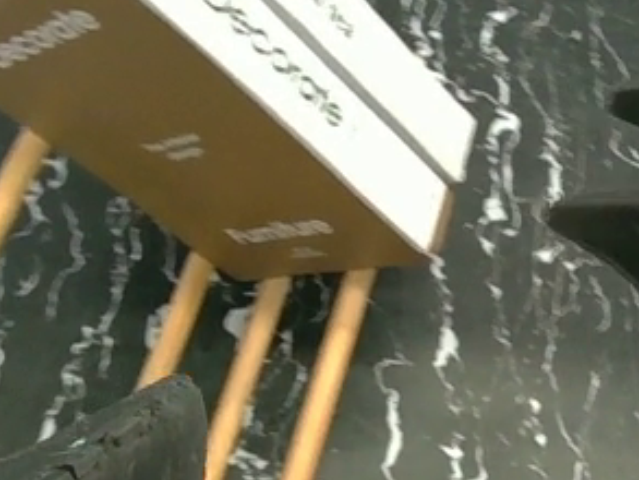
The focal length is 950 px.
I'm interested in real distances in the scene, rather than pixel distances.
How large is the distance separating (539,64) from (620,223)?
1.467ft

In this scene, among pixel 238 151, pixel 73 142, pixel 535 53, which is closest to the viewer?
pixel 238 151

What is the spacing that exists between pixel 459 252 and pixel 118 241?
219 mm

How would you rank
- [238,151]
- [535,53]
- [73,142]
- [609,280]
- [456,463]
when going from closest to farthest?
[238,151] → [73,142] → [456,463] → [609,280] → [535,53]

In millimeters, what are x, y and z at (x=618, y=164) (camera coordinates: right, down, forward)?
(221, -56, 676)

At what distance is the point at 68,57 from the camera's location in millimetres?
437

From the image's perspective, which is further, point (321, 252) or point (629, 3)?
point (629, 3)

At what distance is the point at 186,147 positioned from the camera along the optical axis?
471 millimetres

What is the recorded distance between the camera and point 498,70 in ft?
2.331

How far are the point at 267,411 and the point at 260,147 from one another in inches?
7.90

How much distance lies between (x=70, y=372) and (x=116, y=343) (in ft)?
0.099

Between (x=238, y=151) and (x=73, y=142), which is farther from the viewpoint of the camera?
(x=73, y=142)

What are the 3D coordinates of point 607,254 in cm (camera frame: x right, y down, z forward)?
(9.7, 0.5, 30.7)

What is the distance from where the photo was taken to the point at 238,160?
1.523 feet

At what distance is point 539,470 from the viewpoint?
0.569 metres

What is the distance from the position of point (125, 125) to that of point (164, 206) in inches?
2.91

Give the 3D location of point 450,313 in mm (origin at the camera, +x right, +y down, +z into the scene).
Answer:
(87, 48, 617)

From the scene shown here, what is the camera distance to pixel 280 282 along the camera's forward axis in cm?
57.5

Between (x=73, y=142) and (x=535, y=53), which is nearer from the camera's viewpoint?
(x=73, y=142)

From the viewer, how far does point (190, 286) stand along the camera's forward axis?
57.4 cm

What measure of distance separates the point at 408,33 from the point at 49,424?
14.72 inches

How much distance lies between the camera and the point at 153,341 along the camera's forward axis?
23.67 inches

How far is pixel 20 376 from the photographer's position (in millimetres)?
590
